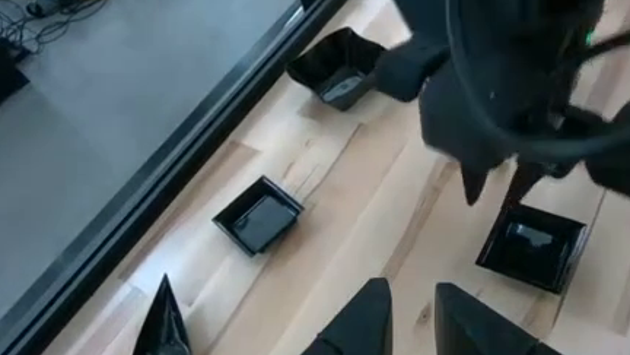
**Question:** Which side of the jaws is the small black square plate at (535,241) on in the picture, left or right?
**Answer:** right

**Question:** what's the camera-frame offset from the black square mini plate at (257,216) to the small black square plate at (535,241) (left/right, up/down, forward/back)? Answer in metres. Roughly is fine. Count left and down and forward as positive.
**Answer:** -0.23, 0.02, -0.08

